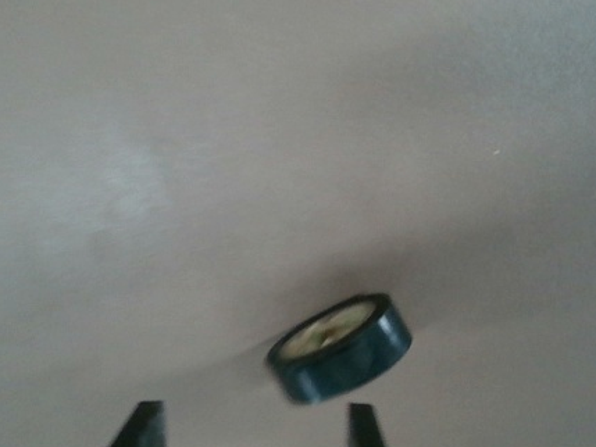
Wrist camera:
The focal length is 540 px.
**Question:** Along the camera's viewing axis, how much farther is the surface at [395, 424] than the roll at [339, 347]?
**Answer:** 2.1 in.

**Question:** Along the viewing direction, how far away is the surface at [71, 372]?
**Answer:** 9.6 in.

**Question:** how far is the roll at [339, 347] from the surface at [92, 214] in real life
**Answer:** 4.8 in.

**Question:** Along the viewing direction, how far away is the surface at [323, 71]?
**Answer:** 8.6 in.

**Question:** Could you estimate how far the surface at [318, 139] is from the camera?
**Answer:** 8.8 in.

